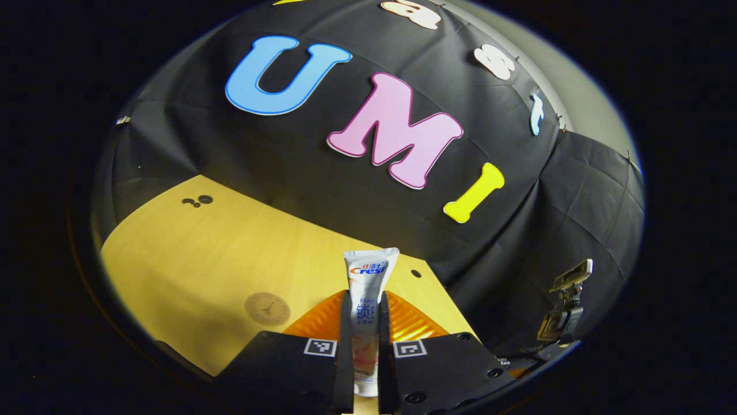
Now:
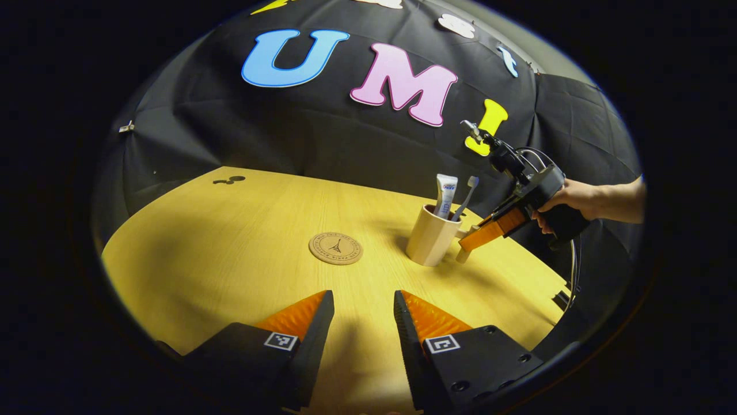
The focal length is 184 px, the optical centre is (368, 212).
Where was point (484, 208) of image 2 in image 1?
[445, 268]
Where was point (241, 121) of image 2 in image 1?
[220, 141]
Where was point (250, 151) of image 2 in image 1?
[225, 172]
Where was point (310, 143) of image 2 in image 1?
[280, 180]
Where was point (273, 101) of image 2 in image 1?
[252, 129]
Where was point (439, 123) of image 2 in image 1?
[420, 186]
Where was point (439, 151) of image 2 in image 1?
[412, 212]
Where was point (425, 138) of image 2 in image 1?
[400, 198]
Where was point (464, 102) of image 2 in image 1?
[460, 163]
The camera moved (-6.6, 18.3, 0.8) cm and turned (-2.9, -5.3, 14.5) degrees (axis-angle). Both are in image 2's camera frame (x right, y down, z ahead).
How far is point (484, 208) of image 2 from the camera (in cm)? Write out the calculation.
In image 1: (445, 268)
Lens distortion: too large to triangulate
Estimated depth ≈ 86.7 cm
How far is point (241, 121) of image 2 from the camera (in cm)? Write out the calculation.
In image 1: (220, 141)
Lens distortion: too large to triangulate
Estimated depth ≈ 42.9 cm
